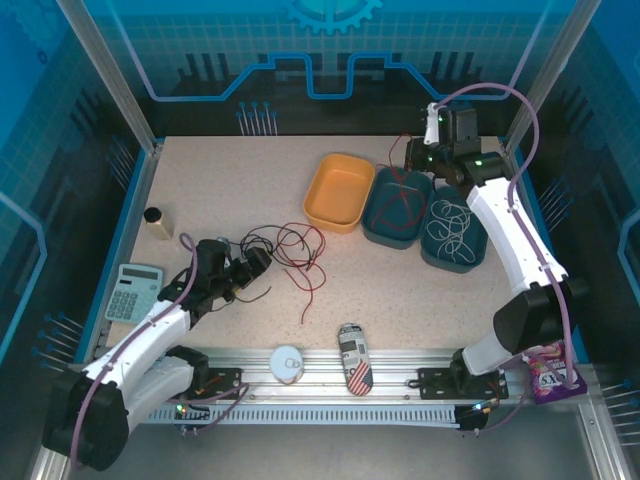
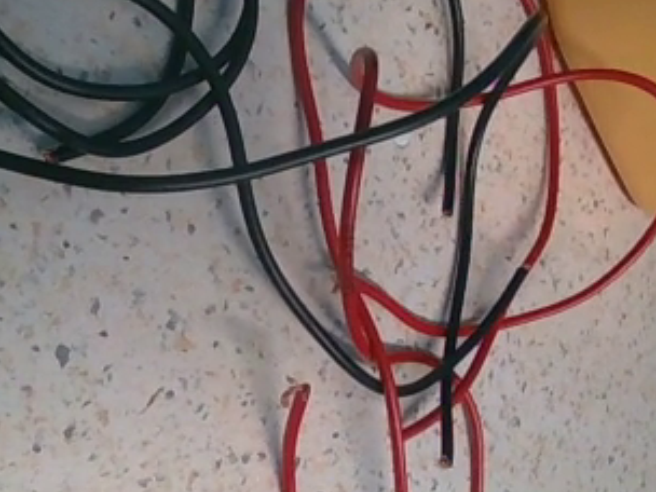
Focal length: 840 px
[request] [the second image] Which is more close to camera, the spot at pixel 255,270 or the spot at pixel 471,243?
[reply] The spot at pixel 255,270 is the nearer one.
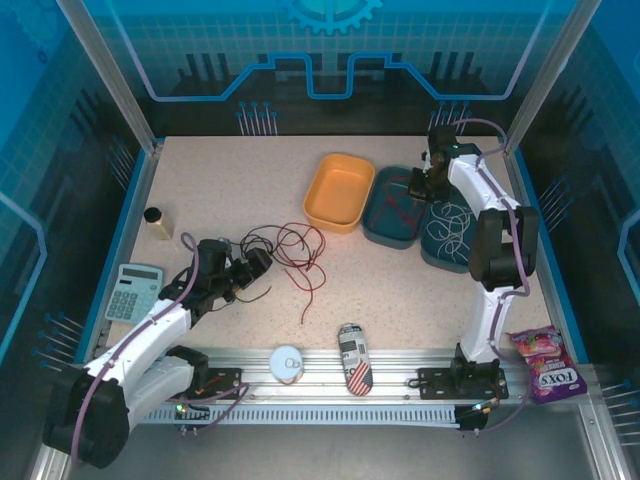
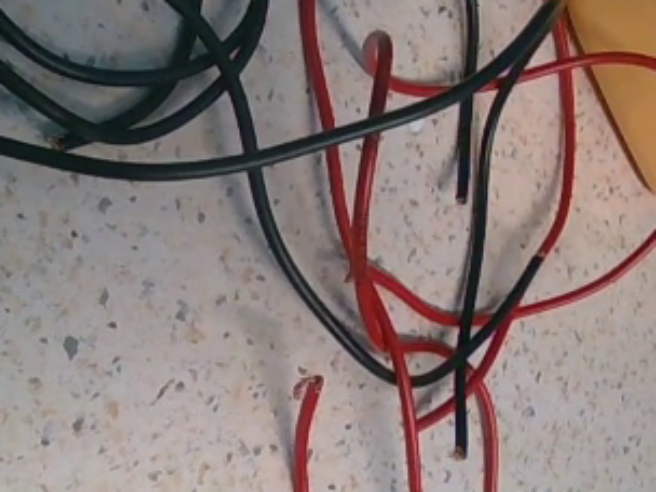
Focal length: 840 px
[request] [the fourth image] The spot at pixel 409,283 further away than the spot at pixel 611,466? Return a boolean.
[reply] False
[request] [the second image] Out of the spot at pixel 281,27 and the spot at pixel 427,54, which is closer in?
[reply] Pretty sure it's the spot at pixel 281,27.
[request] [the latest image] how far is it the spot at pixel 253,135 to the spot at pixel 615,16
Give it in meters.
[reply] 0.140 m or so.
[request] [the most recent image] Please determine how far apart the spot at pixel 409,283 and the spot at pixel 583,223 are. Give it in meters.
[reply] roughly 0.093 m
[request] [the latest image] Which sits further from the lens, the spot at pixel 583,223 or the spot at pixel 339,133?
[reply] The spot at pixel 583,223, I'd say.
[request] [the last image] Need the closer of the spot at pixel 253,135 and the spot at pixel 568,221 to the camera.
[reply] The spot at pixel 253,135 is nearer.
